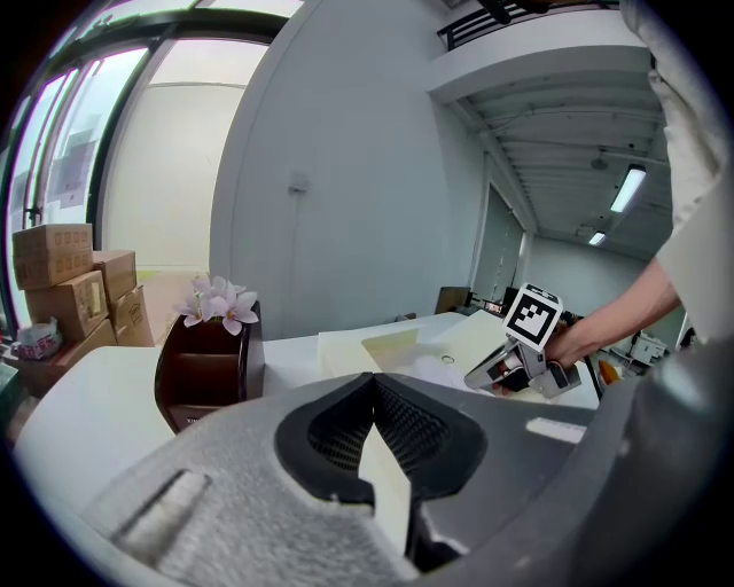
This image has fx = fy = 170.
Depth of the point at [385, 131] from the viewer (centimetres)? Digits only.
85.8
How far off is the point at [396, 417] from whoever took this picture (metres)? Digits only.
0.078
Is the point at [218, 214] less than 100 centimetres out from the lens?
Yes.
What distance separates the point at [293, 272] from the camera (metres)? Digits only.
0.831
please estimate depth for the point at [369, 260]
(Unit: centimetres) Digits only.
107.0
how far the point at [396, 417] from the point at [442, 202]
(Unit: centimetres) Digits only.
157.9
